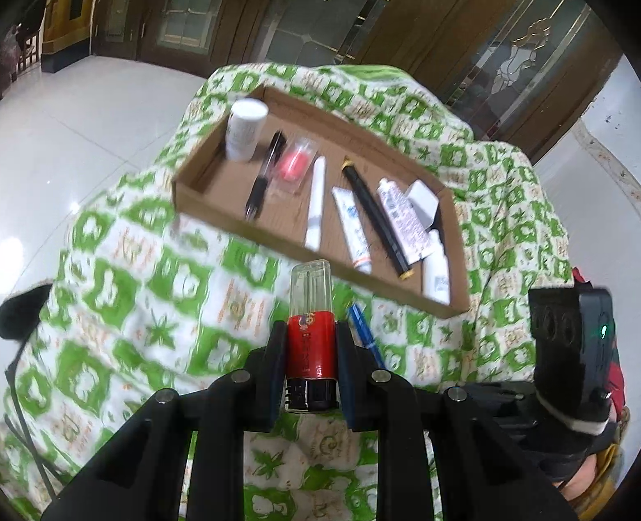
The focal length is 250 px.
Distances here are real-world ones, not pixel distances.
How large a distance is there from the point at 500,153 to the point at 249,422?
1.612 feet

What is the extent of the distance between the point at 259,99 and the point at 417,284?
0.285 metres

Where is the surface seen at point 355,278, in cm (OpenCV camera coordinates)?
(2.9, 1.5, 20.7)

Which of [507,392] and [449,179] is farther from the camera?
[449,179]

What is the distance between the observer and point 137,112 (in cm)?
76.9

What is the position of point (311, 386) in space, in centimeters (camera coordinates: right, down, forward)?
(-0.3, 5.1, 9.4)

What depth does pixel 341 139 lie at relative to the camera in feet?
1.000

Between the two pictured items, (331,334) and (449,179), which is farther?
(449,179)

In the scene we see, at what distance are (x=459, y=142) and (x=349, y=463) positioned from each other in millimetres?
414

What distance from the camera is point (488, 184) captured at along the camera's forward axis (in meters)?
0.339

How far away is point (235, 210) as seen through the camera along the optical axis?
0.198 metres

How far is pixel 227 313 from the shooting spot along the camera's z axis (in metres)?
0.154

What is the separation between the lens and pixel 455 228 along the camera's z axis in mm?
293

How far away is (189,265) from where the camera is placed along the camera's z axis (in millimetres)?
153

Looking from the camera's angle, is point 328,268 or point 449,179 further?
point 449,179

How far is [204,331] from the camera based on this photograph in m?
0.143

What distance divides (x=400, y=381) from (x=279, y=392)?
41 millimetres

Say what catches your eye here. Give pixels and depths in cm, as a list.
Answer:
- white bottle (243,131): 18.9 cm
